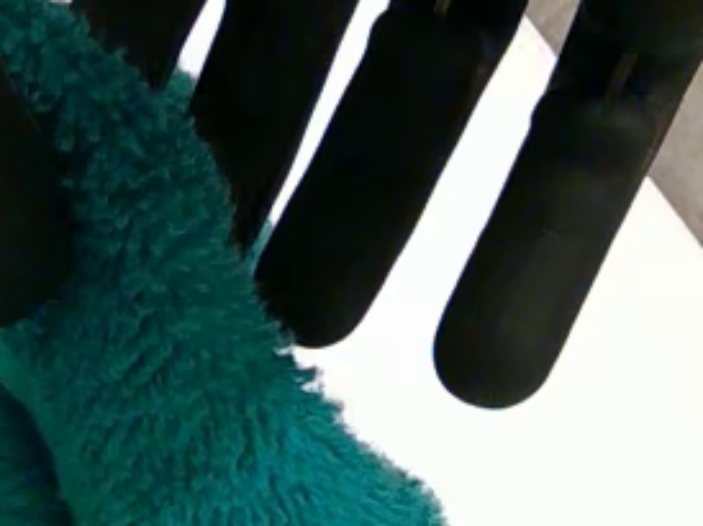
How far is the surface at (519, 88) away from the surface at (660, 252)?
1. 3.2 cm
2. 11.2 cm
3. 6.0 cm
2. 11.2 cm
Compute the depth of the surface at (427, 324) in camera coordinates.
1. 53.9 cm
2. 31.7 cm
2. 31.7 cm
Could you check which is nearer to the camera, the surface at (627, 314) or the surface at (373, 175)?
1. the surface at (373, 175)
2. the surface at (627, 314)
1. the surface at (373, 175)
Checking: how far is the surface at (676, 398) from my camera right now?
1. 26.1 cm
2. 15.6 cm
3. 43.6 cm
3. 43.6 cm
